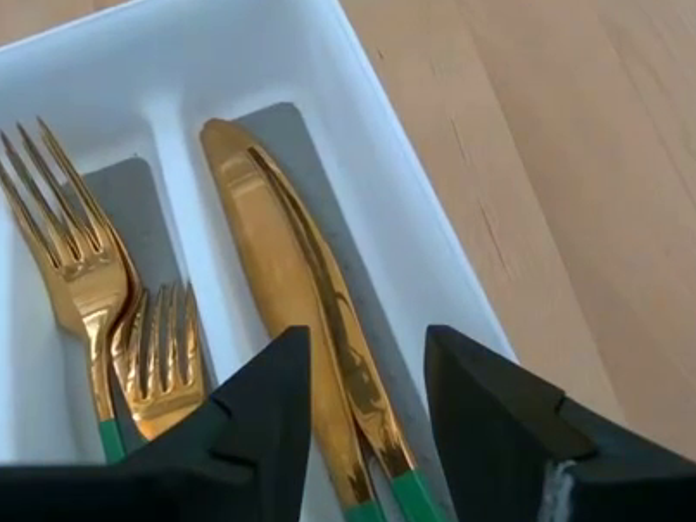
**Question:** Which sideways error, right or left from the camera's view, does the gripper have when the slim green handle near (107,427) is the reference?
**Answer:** right

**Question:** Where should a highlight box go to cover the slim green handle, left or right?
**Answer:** left

